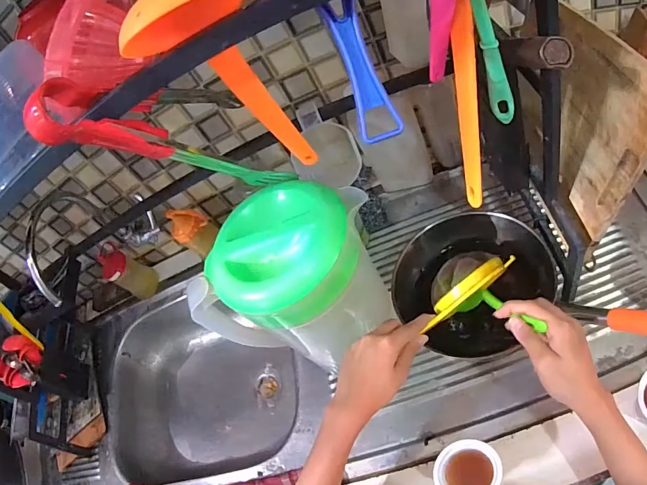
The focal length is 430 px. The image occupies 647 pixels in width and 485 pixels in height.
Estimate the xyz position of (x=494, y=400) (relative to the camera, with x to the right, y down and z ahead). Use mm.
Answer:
(213, 201, 487)

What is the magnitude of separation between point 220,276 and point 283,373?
1.345ft

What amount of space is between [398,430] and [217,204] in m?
0.505

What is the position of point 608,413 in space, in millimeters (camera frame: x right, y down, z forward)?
(253, 154, 302)

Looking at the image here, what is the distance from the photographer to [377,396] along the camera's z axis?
401 mm

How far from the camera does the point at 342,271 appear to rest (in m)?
0.409

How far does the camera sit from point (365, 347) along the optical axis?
423 mm

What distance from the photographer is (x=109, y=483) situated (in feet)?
2.197

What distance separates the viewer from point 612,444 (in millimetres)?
291

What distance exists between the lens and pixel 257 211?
1.425 ft

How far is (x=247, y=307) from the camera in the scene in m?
0.421

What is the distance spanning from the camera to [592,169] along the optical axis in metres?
0.382

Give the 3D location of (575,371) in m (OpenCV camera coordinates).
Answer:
(0.221, 0.114, 0.321)

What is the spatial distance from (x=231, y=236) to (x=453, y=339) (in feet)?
0.971

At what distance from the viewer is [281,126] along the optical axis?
31.2cm

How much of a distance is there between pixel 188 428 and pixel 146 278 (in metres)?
0.325
